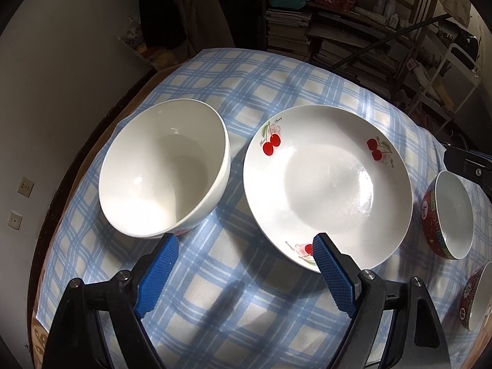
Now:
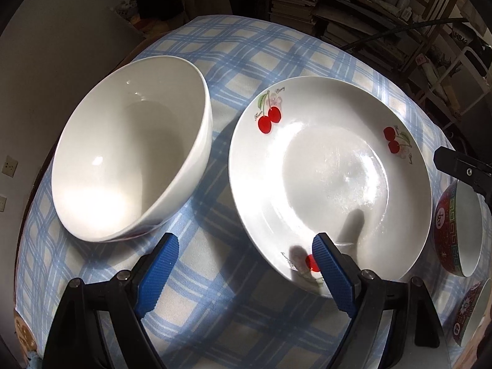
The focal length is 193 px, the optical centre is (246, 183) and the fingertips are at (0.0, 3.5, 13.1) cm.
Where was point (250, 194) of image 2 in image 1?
[260, 202]
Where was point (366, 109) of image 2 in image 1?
[351, 126]
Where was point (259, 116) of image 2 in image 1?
[263, 142]
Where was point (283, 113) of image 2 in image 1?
[282, 138]
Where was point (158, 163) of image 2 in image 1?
[187, 183]
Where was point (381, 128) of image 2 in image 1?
[364, 141]
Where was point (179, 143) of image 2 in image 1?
[205, 168]
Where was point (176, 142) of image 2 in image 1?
[202, 166]
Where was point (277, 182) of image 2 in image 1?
[281, 192]
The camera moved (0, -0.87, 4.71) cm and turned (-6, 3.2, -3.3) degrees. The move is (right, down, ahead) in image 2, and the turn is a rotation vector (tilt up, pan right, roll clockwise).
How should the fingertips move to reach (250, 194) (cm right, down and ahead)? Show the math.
In image 1: (260, 202)
Lens distortion: small
Corrected for the turn = (260, 202) rotated by (6, -3.2, 3.3) degrees = (249, 182)
Shift in y = 182 - 194 = -12 px
Pixels from centre = 182 - 183 = -1 px
Depth = (focal length * move down - pixels from centre * move ahead) / shift = (193 * (-0.87) - (-1) * 4.71) / (-12) = (-167.91 - (-4.71)) / (-12) = -163.2 / (-12) = 13.6 cm
Right of the camera = (x - centre x) * depth / focal length = (250 - 246) * 13.6 / 193 = 0.3 cm
Down from the camera = (y - centre y) * depth / focal length = (194 - 183) * 13.6 / 193 = 0.8 cm
Offset = (right, down, depth) - fingertips = (0.3, 0.8, 13.6) - (0.0, 3.5, 13.1) = (0.3, -2.7, 0.5) cm
Would closing now pinch that exact spot? no
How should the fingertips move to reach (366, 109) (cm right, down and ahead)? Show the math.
In image 1: (351, 126)
Lens distortion: too large to triangulate
Depth: about 15.9 cm
Right of the camera: about 12.4 cm
Down from the camera: about -7.6 cm
Offset = (right, down, depth) - fingertips = (12.4, -7.6, 15.9) - (0.0, 3.5, 13.1) = (12.4, -11.1, 2.8) cm
Would closing now pinch that exact spot? no
